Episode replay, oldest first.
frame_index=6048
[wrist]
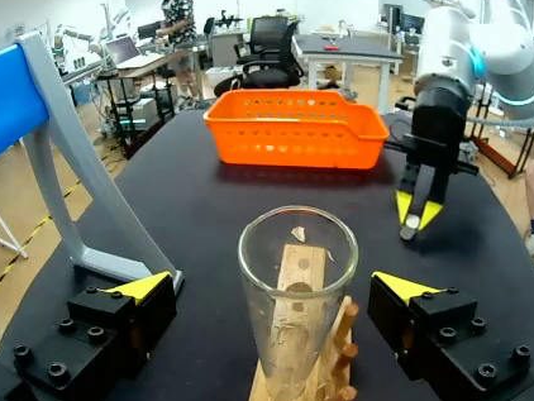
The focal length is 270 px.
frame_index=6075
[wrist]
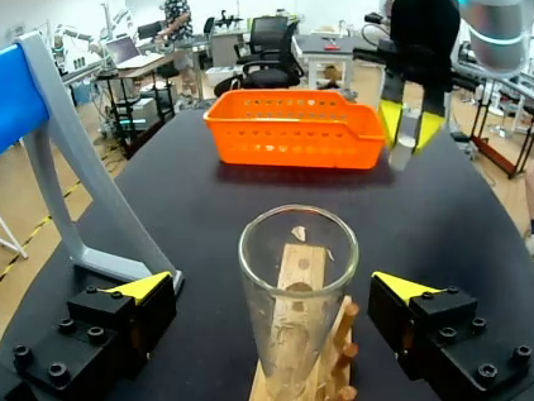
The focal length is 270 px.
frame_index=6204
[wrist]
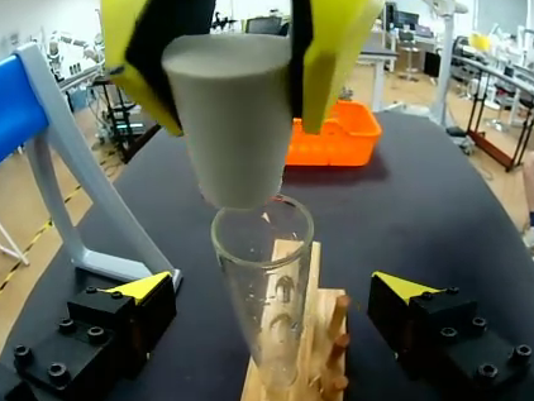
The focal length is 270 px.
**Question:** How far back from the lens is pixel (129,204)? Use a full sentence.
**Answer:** From the viewpoint of this photo, pixel (129,204) is 390 millimeters away.

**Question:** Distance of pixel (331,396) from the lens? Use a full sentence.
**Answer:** Measured from the camera, pixel (331,396) is 162 millimeters away.

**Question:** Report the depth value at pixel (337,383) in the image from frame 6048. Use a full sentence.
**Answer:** The distance between the lens and pixel (337,383) in the image from frame 6048 is 172 millimeters.

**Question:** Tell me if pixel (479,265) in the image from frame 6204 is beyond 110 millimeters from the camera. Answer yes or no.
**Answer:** Yes.

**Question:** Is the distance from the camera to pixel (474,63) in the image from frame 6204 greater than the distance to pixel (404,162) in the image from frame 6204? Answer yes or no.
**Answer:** Yes.

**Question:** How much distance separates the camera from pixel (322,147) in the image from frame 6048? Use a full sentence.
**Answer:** The camera sees pixel (322,147) in the image from frame 6048 at a depth of 399 millimeters.

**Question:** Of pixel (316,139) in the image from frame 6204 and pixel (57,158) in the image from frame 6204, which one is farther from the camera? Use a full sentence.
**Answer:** Of pixel (57,158) in the image from frame 6204 and pixel (316,139) in the image from frame 6204, the one with the larger depth is pixel (57,158) in the image from frame 6204.

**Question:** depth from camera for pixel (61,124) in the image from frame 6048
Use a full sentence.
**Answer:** Pixel (61,124) in the image from frame 6048 sits 146 millimeters from the camera.

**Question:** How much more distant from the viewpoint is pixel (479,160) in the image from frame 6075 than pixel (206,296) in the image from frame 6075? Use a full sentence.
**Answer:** Along the optical axis, pixel (479,160) in the image from frame 6075 is offset behind pixel (206,296) in the image from frame 6075 by 1502 millimeters.

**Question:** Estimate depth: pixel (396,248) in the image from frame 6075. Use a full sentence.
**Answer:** The camera depth at pixel (396,248) in the image from frame 6075 is 294 millimeters.

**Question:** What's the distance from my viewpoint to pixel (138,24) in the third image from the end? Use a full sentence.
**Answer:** Relative to the camera, pixel (138,24) in the third image from the end sits at a depth of 4466 millimeters.

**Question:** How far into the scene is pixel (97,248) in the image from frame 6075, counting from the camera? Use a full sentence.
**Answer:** From the look of it, pixel (97,248) in the image from frame 6075 is 308 millimeters from the camera.

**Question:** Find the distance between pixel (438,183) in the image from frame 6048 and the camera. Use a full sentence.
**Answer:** Relative to the camera, pixel (438,183) in the image from frame 6048 sits at a depth of 276 millimeters.

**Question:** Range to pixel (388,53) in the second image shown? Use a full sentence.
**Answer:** The camera depth at pixel (388,53) in the second image shown is 210 millimeters.

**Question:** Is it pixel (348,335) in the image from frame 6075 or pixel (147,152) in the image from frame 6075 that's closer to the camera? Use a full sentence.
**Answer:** Between pixel (348,335) in the image from frame 6075 and pixel (147,152) in the image from frame 6075, the one more in the foreground is pixel (348,335) in the image from frame 6075.

